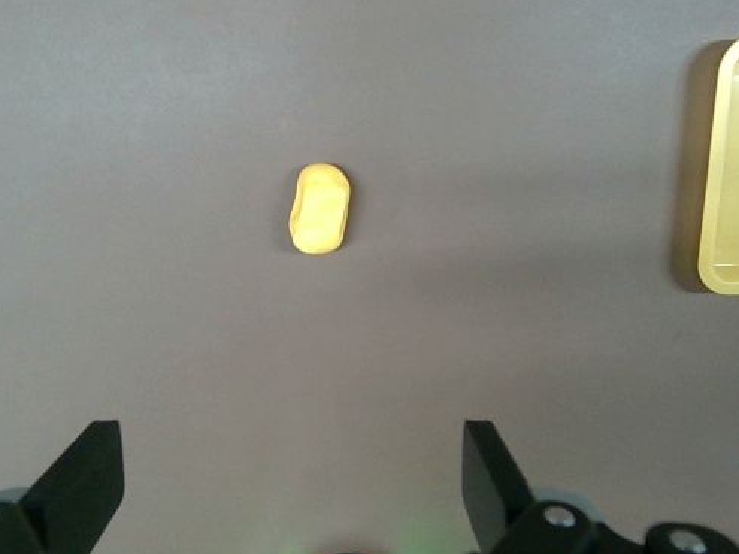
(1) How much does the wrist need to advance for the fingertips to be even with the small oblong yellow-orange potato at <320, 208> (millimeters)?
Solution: The approach-axis offset between the TCP and the small oblong yellow-orange potato at <320, 208> is 425 millimeters.
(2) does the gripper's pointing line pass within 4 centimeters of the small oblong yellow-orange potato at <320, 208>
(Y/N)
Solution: N.
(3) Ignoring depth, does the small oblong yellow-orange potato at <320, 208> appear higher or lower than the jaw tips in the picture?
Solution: In the picture, the small oblong yellow-orange potato at <320, 208> appears higher than the jaw tips.
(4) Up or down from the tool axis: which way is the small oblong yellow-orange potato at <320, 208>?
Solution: In the gripper frame, the vertical direction toward the small oblong yellow-orange potato at <320, 208> is up.
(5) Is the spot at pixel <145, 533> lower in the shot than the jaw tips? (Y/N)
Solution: Y.
